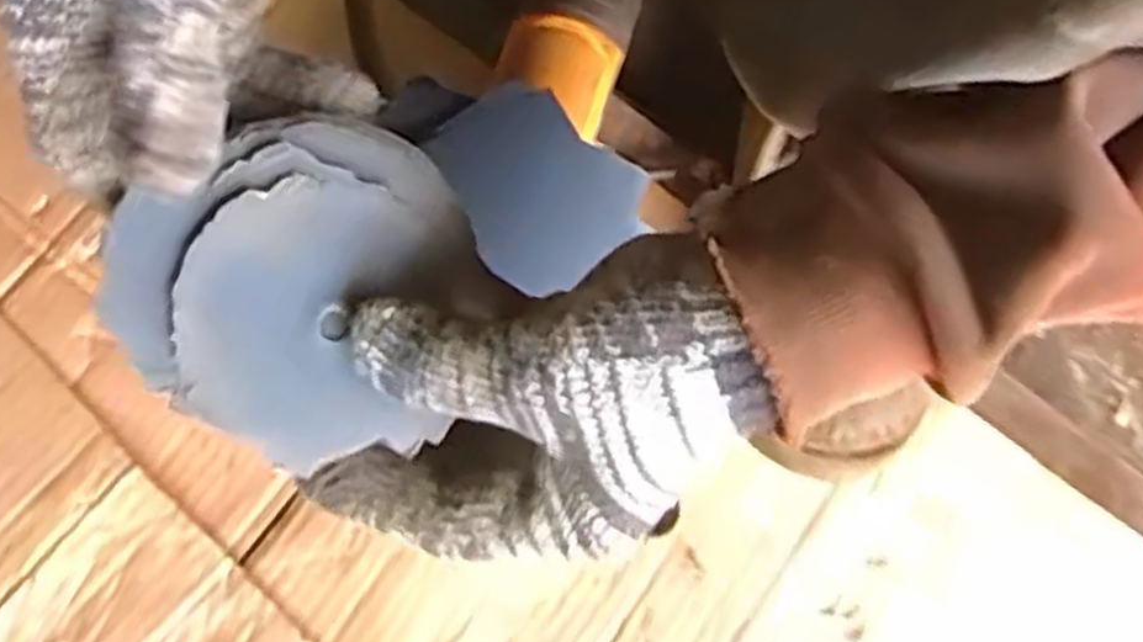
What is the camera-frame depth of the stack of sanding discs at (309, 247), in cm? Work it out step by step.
Edge pixels: (98, 287), (506, 287)
True span parallel to the image plane ≈ 13.1 cm
Span in the image = 506 - 98 = 408 px
Focal length ≈ 990 px
Distance = focal length * true span / span in the image = 990 * 13.1 / 408 = 31.8 cm
